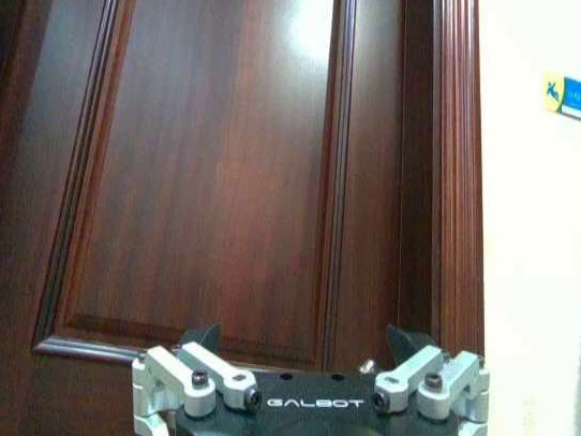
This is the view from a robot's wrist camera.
> Depth check: which is nearer the camera, the surface at (398, 45) or the surface at (460, 285)?
A) the surface at (460, 285)
B) the surface at (398, 45)
A
> hey which is further back, the surface at (471, 238) or the surface at (279, 1)
A) the surface at (471, 238)
B) the surface at (279, 1)
B
> Measure the straight-line distance from the surface at (471, 238) to the surface at (460, 285).
A) 11.2 centimeters
B) 5.8 centimeters
B
> Estimate the distance from the camera to the surface at (511, 301).
A) 55.3 centimeters
B) 119.7 centimeters
A
> The surface at (521, 38) is how far from the camera?
A) 134.1 centimeters
B) 65.6 centimeters
B
> What is the distance between the camera and the surface at (338, 155)?
A) 137.6 centimeters
B) 294.5 centimeters
C) 630.0 centimeters
D) 64.3 centimeters
D
